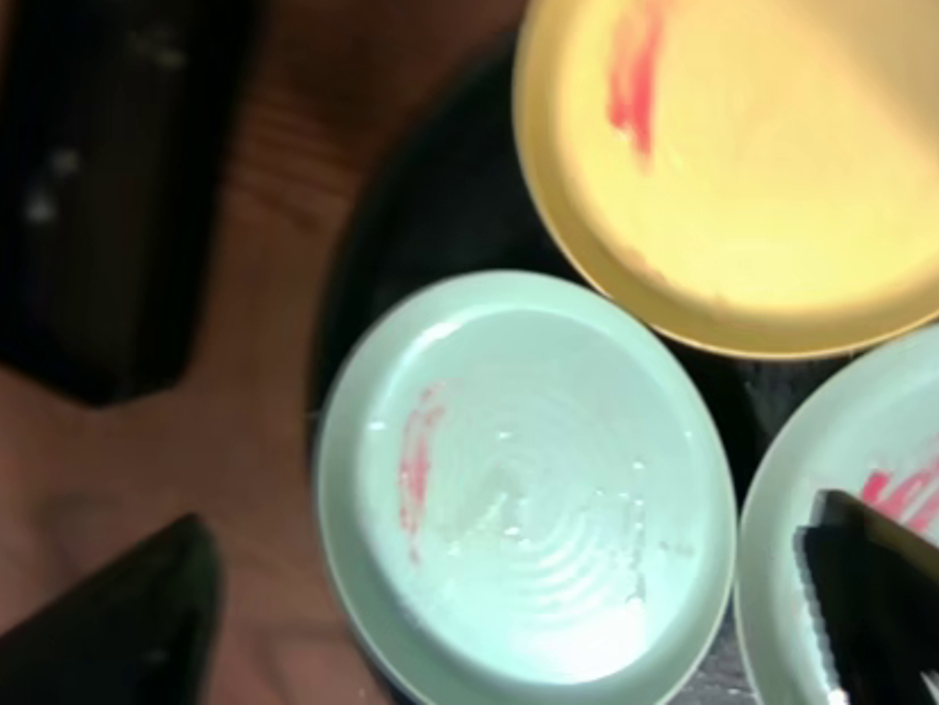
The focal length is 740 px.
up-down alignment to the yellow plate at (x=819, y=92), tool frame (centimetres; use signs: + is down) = -3
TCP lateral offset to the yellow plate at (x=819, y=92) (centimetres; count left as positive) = -11
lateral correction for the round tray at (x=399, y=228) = left
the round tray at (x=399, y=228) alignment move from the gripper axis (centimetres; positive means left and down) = [5, 5]
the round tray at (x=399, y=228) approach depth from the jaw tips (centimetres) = 26
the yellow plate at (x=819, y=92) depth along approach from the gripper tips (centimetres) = 18
